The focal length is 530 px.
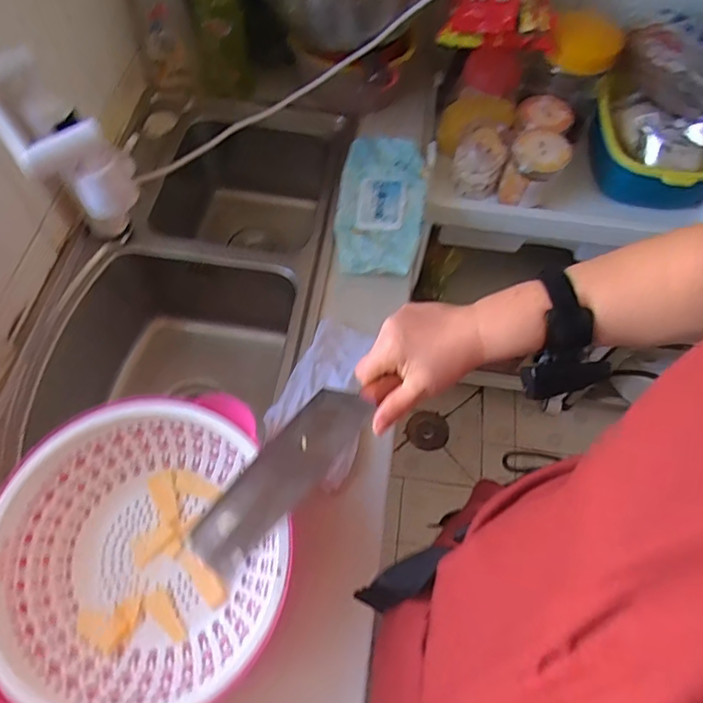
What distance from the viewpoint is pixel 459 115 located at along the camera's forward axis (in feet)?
3.079

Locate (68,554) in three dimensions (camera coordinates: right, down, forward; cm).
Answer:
(-30.6, 21.9, 57.1)

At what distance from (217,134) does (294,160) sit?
14.2 centimetres

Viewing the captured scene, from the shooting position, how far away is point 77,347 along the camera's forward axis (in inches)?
40.70

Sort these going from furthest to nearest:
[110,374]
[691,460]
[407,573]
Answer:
[110,374] > [407,573] > [691,460]

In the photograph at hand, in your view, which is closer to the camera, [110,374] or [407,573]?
[407,573]

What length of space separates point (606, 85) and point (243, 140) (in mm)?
626

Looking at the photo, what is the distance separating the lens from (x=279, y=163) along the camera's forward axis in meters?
0.990

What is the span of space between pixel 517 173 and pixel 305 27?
385 millimetres

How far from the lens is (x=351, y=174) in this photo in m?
0.837

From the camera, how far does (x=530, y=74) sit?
89.4 cm

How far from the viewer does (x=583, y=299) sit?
423 millimetres

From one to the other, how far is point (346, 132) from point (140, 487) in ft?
2.206

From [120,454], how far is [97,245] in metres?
0.356

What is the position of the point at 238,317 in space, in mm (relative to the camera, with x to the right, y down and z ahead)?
(-190, -58, 890)

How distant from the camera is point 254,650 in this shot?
47.3cm

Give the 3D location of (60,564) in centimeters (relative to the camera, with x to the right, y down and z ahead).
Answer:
(-31.0, 22.7, 56.2)

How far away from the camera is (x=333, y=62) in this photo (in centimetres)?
82.7

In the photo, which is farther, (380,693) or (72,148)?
(72,148)

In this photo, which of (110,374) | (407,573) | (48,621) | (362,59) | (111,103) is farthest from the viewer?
(110,374)

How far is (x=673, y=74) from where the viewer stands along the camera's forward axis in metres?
0.843

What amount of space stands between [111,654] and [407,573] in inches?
13.35

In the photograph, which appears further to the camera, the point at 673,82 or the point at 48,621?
the point at 673,82
